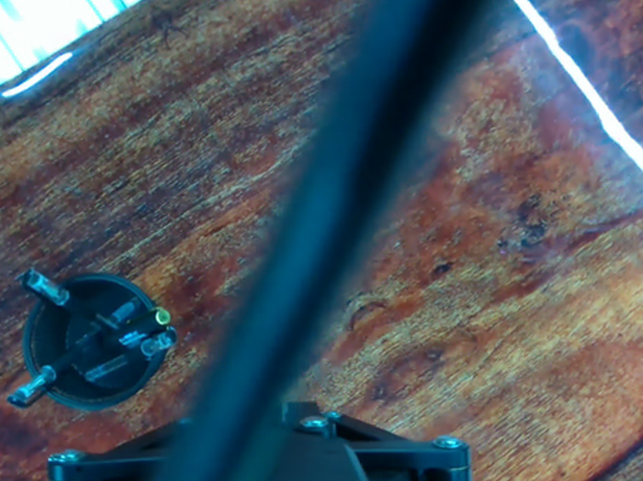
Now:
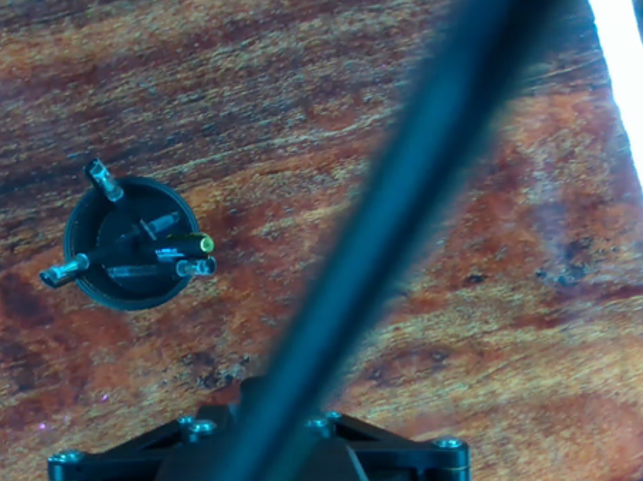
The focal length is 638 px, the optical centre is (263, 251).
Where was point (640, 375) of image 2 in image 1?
[636, 309]
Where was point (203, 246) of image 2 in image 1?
[159, 320]
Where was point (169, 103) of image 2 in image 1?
[97, 198]
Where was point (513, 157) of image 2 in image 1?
[436, 144]
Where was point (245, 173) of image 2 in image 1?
[190, 239]
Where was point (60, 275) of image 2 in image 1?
[28, 393]
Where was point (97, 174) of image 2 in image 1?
[35, 284]
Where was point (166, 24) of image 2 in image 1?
[72, 127]
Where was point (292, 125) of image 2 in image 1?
[220, 180]
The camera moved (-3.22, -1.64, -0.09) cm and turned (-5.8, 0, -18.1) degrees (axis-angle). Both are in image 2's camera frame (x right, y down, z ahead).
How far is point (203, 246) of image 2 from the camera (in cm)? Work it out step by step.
In image 1: (159, 320)
Lens distortion: small
With the camera's turn undone = (159, 320) rotated by (5.8, 0, 18.1) degrees = (153, 221)
Shift in x = 153 - 203 = -50 px
Pixels from centre = 153 - 263 = -110 px
Depth = (focal length * move right - pixels from centre * move ahead) / shift = (638 * (-3.22) - (-110) * (-0.09)) / (-50) = (-2054.36 - 9.9) / (-50) = -2064.26 / (-50) = 41.3 cm
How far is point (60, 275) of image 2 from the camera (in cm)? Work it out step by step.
In image 1: (28, 393)
Lens distortion: small
With the camera's turn undone = (28, 393) rotated by (5.8, 0, 18.1) degrees = (9, 249)
Shift in x = 9 - 60 = -51 px
Pixels from centre = 9 - 263 = -254 px
Depth = (focal length * move right - pixels from centre * move ahead) / shift = (638 * (-3.22) - (-254) * (-0.09)) / (-51) = (-2054.36 - 22.86) / (-51) = -2077.22 / (-51) = 40.7 cm
